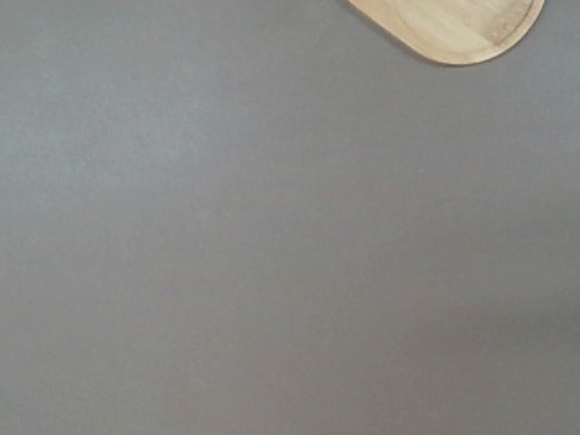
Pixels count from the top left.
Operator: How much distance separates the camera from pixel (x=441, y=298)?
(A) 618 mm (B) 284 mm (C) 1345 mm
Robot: (A)
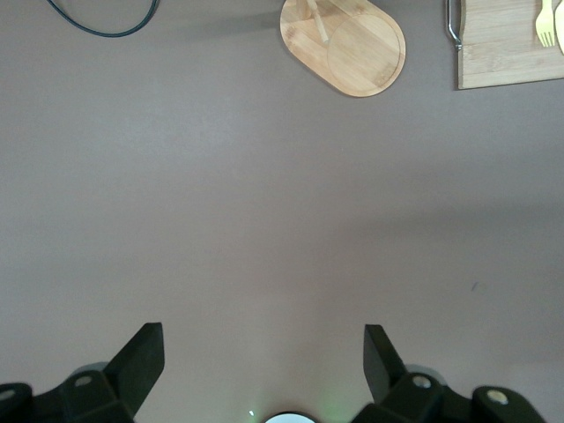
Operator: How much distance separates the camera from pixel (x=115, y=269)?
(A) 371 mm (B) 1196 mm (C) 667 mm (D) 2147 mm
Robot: (C)
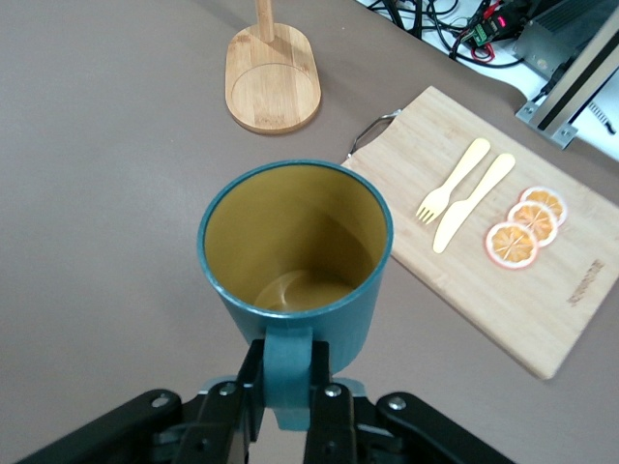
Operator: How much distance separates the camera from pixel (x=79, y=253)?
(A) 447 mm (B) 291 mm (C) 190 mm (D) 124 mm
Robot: (A)
